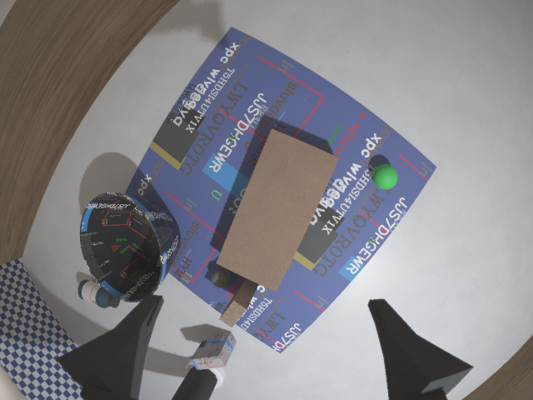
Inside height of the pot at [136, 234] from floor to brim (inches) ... 4.2
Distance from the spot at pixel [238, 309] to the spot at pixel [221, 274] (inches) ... 3.3
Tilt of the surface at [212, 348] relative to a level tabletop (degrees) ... 90
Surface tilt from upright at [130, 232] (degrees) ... 88
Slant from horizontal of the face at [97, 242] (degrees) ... 77
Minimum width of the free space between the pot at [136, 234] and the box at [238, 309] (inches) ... 4.2
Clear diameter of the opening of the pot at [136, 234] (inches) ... 7.1
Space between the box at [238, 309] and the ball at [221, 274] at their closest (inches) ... 0.7
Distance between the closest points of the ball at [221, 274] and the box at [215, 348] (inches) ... 4.4
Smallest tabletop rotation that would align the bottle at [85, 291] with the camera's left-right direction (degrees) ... 4
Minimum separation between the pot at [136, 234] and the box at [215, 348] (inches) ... 5.8
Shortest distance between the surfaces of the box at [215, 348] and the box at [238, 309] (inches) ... 3.3
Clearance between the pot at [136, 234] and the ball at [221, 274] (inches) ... 2.8
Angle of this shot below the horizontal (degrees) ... 79
